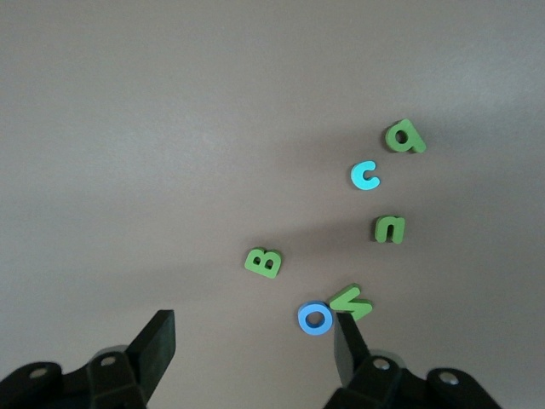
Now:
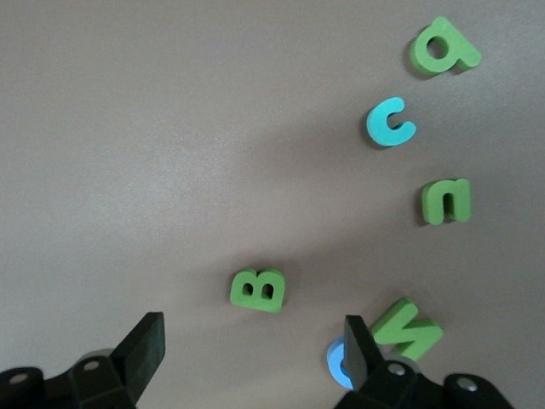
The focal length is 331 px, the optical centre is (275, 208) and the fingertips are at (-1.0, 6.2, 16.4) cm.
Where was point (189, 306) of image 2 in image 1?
[215, 265]
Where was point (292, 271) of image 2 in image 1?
[287, 253]
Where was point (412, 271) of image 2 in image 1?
[361, 268]
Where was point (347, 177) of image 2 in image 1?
[333, 202]
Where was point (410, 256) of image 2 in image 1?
[362, 258]
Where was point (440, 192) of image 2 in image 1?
[387, 223]
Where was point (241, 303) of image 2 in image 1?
[250, 268]
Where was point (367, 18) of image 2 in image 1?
[364, 108]
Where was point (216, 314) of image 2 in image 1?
[232, 273]
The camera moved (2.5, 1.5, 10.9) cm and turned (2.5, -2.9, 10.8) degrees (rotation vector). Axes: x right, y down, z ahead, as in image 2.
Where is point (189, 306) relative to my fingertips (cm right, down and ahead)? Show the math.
In image 1: (215, 265)
Lens distortion: small
With the camera's turn undone = (215, 265) rotated by (-2.5, 2.9, -10.8) degrees = (245, 288)
Parallax in x = 245 − 189 = 56 px
Pixels from centre = 245 − 275 = -30 px
Depth = (focal length × move right − pixels from centre × move ahead) ÷ parallax = (331 × 2.5 − (-30) × 10.9) ÷ 56 = (827.5 − (-327)) ÷ 56 = 1154.5 ÷ 56 = 20.6 cm
Right of the camera = (x − centre x) × depth ÷ focal length = (189 − 275) × 20.6 ÷ 331 = -5.4 cm
Down from the camera = (y − centre y) × depth ÷ focal length = (306 − 208) × 20.6 ÷ 331 = 6.1 cm
From the fingertips = (right, down, depth) − fingertips = (-5.4, 6.1, 20.6) − (-1.0, 6.2, 16.4) = (-4.4, -0.1, 4.2) cm
Between the fingers? no
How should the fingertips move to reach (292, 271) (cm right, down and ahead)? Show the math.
In image 1: (287, 253)
Lens distortion: small, but there's too little parallax to triangulate reliably
Depth ≈ 19.9 cm
Right of the camera = (x − centre x) × depth ÷ focal length = (292 − 275) × 19.9 ÷ 331 = 1.0 cm
Down from the camera = (y − centre y) × depth ÷ focal length = (271 − 208) × 19.9 ÷ 331 = 3.8 cm
From the fingertips = (right, down, depth) − fingertips = (1.0, 3.8, 19.9) − (-1.0, 6.2, 16.4) = (2.0, -2.4, 3.5) cm
Between the fingers? no
